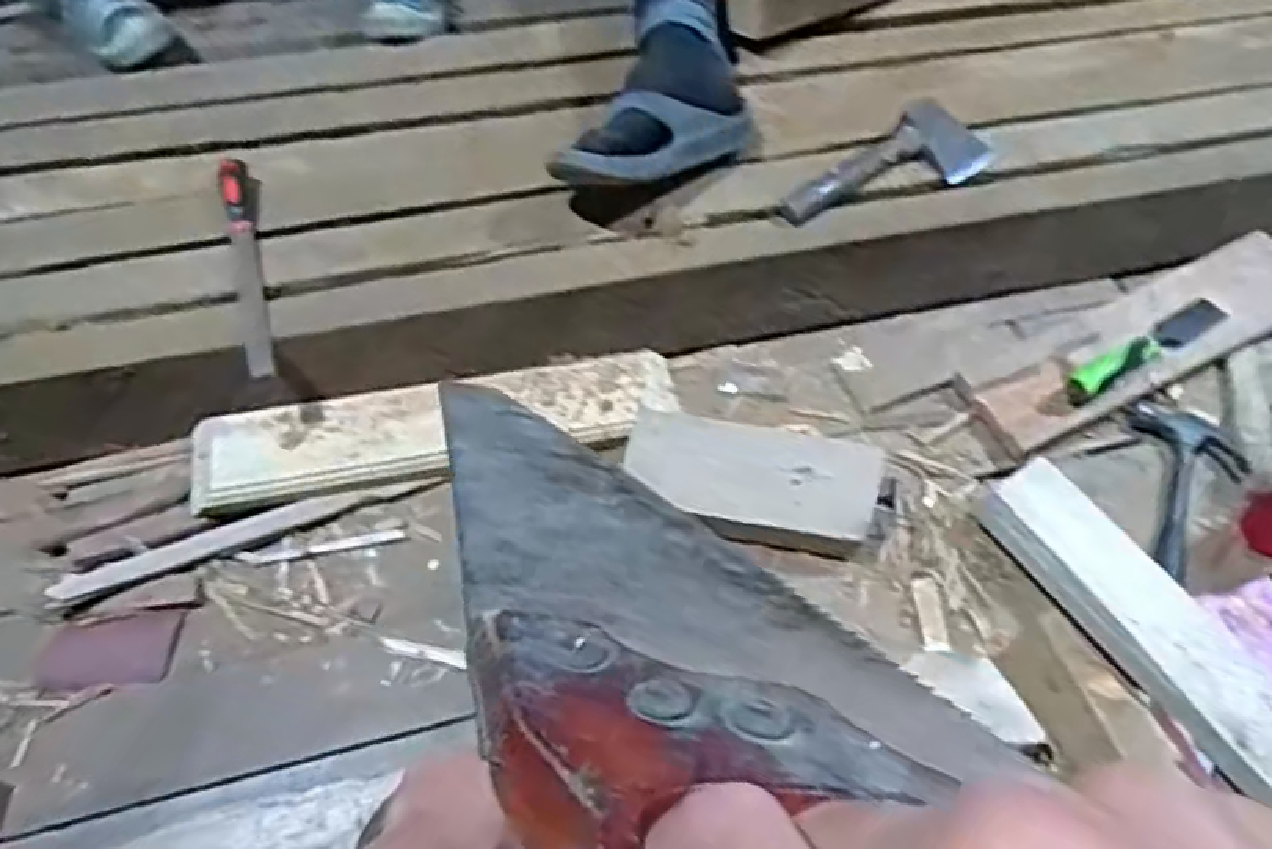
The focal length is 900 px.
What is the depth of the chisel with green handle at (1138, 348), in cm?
98.5
